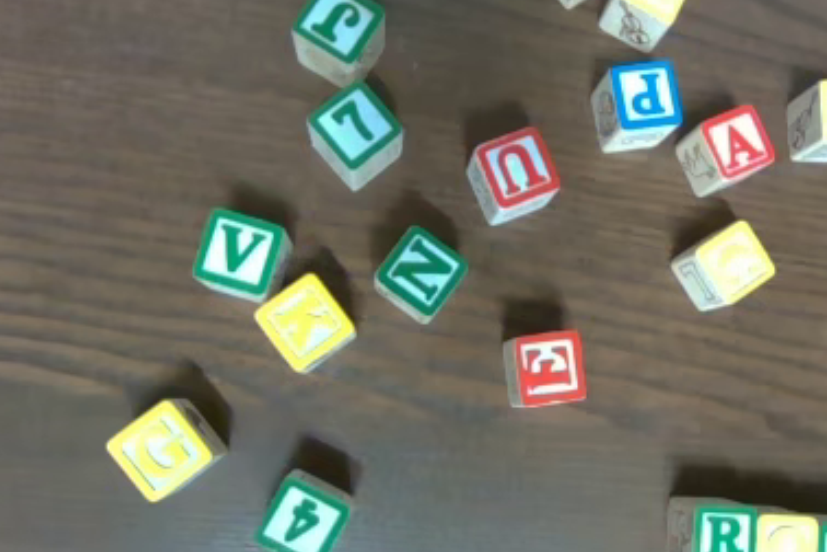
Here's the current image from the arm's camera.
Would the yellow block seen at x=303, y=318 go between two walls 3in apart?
Yes
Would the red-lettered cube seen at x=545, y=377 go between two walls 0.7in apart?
No
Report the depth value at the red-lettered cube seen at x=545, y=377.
About 12.1in from the camera.
